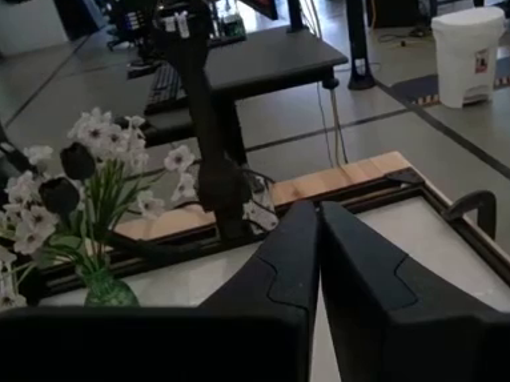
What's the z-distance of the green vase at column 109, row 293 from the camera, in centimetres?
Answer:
61.0
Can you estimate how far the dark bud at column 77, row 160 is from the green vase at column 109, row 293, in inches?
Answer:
9.2
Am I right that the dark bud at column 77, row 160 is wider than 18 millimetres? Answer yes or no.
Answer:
Yes
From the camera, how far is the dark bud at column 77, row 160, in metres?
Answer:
0.481
